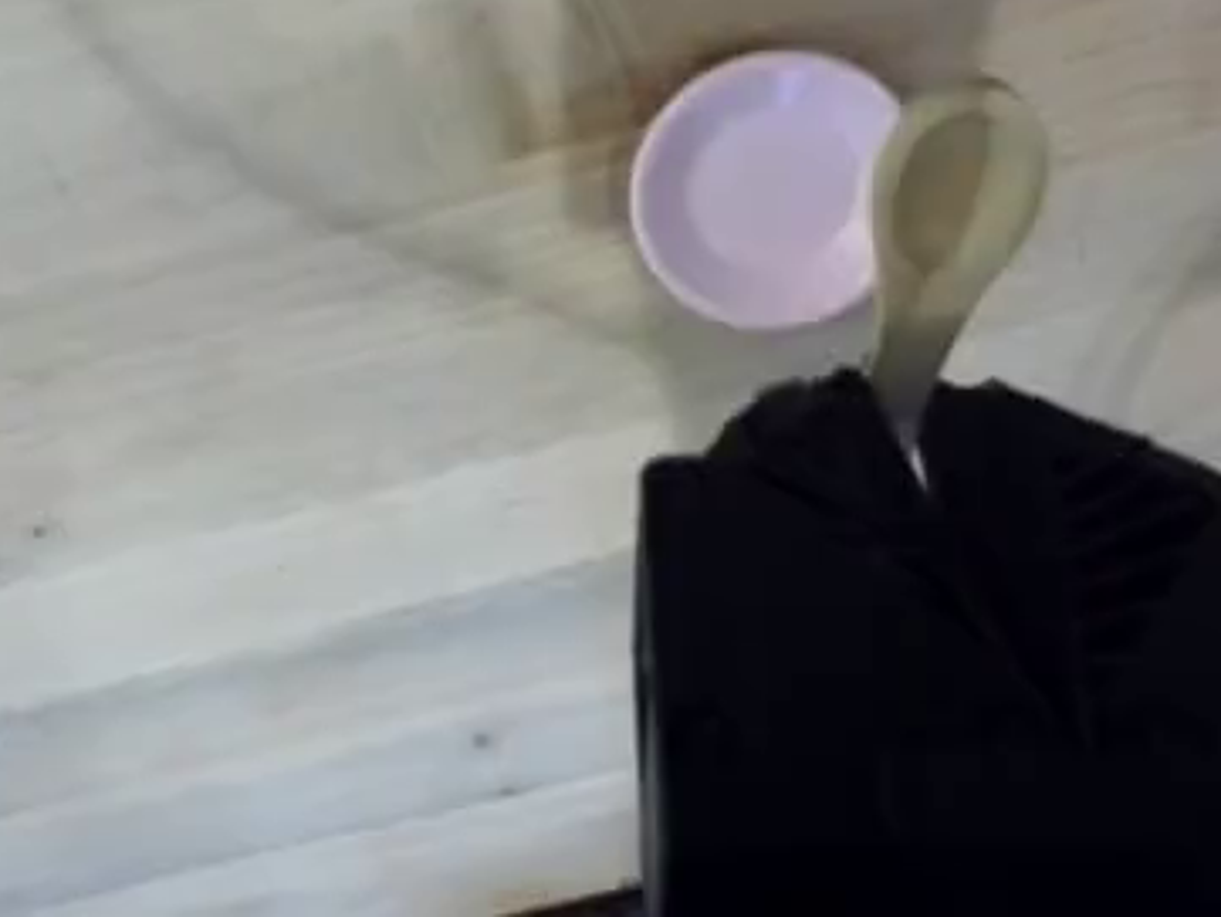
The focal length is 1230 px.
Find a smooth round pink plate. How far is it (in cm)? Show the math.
Location: (769, 137)
Edge pixels: (736, 326), (780, 52)
Size in pixels = √((780 - 736)² + (326 - 52)²) = 278 px
Real size ≈ 7.7 cm
Distance from the camera = focal length · real size / size in pixels = 1230 · 7.7 / 278 = 34.1 cm
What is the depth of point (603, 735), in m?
0.428
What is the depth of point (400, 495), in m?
0.379
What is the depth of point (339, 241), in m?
0.342
